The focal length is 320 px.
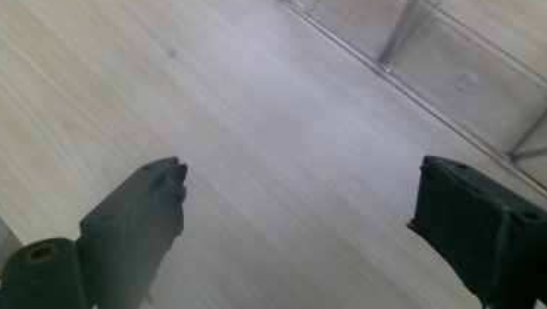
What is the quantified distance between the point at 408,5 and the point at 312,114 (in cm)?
8.3

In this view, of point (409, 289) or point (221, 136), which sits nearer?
point (409, 289)

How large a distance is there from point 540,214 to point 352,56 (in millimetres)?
135

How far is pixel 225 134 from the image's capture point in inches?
7.36

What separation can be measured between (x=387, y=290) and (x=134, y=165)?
15.8cm

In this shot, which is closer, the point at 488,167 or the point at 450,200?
the point at 450,200

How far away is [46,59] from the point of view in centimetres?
21.4

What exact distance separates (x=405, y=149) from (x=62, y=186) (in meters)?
0.206

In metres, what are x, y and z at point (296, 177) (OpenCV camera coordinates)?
(0.013, 0.013, 0.178)

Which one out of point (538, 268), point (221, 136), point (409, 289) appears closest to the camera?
point (538, 268)

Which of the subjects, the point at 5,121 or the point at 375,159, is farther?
the point at 5,121

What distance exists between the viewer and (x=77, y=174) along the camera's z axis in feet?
0.649

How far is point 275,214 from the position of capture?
0.578 feet

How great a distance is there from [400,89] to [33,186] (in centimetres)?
23.1

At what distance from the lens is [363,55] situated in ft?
0.594

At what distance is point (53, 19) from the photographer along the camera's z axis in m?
0.219

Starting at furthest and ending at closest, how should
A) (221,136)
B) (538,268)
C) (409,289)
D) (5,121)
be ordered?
(5,121) > (221,136) > (409,289) > (538,268)

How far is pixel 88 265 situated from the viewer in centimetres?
6.4

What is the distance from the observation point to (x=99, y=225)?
0.063 m

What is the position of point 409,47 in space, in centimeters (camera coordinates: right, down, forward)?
(7.6, -5.9, 17.8)

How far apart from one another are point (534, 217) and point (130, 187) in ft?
0.295

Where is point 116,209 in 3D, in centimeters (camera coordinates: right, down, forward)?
(-3.3, 1.2, 6.7)

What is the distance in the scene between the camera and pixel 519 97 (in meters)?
0.167
